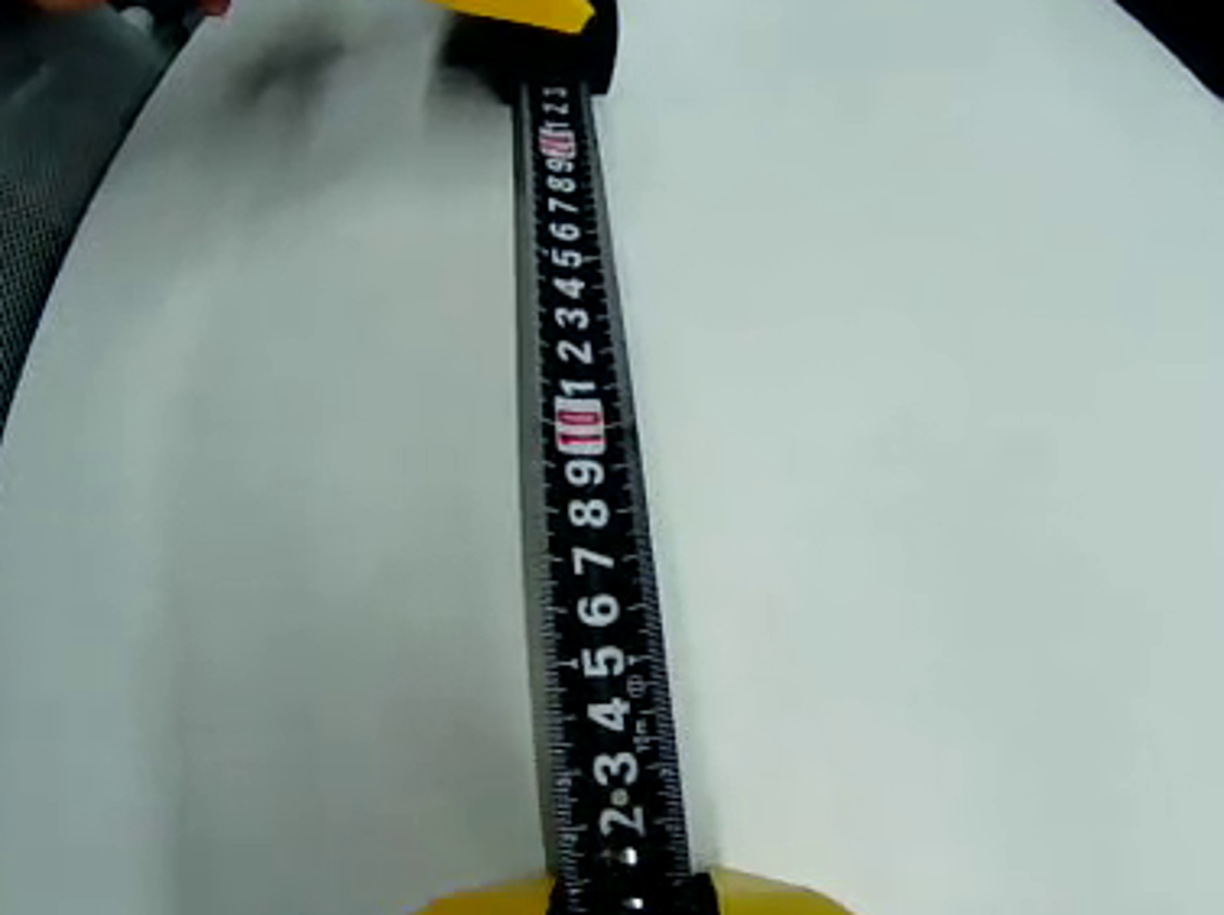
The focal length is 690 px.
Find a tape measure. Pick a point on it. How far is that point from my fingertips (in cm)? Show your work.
Where the fingertips would meet: pixel (630, 870), depth ≈ 12.5 cm
Tape measure: pixel (602, 679), depth ≈ 12.4 cm
Ahead = object depth − fingertip depth = 12.4 − 12.5 = -0.1 cm
Right of the fingertips ≈ -0.5 cm
Down from the fingertips ≈ -3.9 cm
Total distance = √(ahead² + right² + down²) = √((-0.1)² + (-0.5)² + (-3.9)²) = 3.9 cm
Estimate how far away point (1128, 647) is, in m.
0.134
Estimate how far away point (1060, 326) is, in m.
0.163
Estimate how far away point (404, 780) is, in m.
0.132
